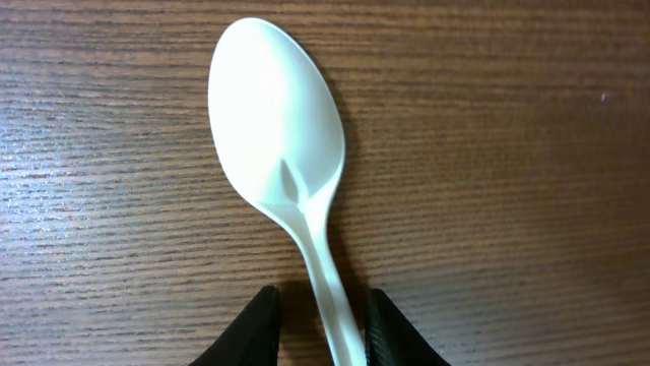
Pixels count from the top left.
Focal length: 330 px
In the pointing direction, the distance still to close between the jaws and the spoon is 1.4 centimeters.
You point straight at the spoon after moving 1.2 centimeters to the left and 4.8 centimeters up.
